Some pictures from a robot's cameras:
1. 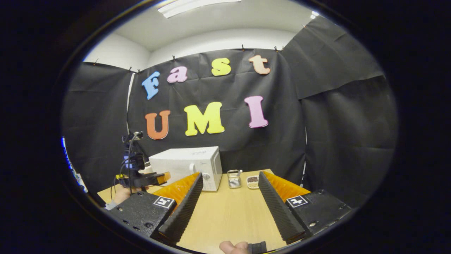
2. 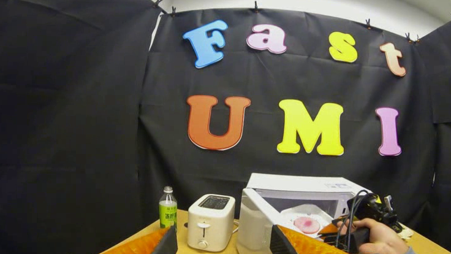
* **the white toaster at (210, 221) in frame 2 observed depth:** 46.6 centimetres
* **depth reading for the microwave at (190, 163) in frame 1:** 54.9 centimetres
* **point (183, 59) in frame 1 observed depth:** 93.2 centimetres
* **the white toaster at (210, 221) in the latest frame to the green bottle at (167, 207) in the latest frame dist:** 14.8 centimetres
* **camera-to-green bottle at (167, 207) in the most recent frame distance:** 52.7 centimetres
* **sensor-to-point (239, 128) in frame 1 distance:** 93.9 centimetres
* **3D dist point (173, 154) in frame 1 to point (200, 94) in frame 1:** 63.2 centimetres
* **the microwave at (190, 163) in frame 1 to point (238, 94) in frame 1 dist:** 73.8 centimetres
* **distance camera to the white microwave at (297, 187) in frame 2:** 51.1 centimetres
